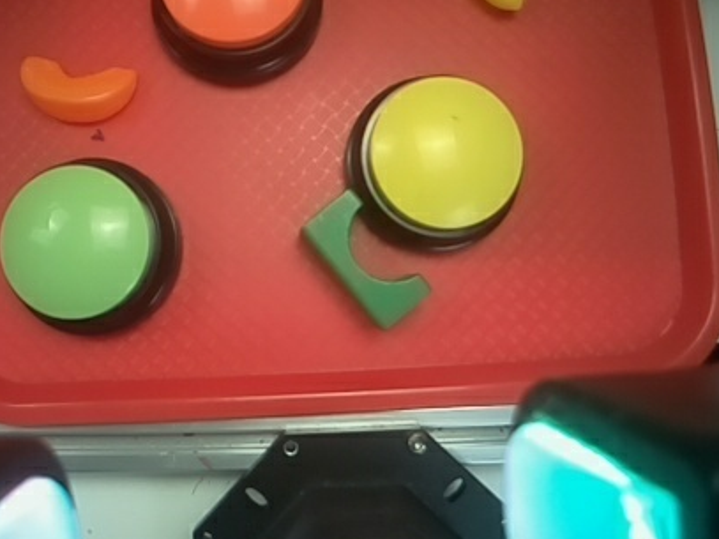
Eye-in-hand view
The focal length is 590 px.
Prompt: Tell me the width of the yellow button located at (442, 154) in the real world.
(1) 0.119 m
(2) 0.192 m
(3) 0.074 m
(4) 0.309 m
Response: (3) 0.074 m

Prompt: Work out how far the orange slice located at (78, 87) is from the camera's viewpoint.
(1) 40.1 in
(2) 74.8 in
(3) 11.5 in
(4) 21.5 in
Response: (3) 11.5 in

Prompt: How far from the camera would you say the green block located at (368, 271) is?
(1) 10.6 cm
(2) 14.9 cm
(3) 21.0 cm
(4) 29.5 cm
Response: (4) 29.5 cm

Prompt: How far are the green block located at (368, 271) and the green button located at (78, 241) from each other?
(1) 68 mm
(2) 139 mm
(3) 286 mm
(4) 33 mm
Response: (2) 139 mm

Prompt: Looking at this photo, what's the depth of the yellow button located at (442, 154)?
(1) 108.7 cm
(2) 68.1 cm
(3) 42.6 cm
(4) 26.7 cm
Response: (4) 26.7 cm

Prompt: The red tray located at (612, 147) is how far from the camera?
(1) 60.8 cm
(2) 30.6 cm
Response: (2) 30.6 cm

